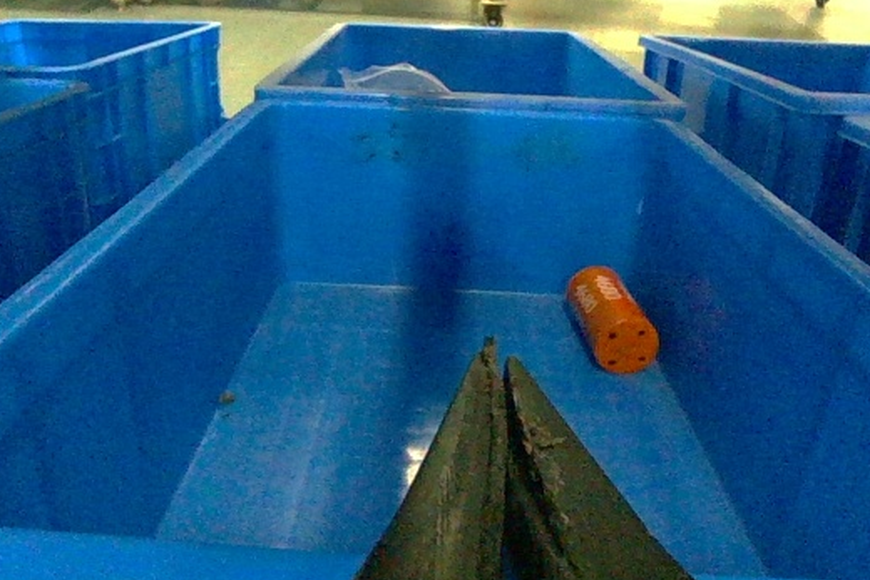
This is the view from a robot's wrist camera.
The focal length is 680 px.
Give me the longest visible dimension of the orange cap. Tell me briefly.
8.7 cm or so.
will need to grip the orange cap, how wide is it
Tell me briefly.
Probably around 4.5 cm.
camera to the orange cap distance pls
Tell me briefly.
Estimated at 45.0 cm.
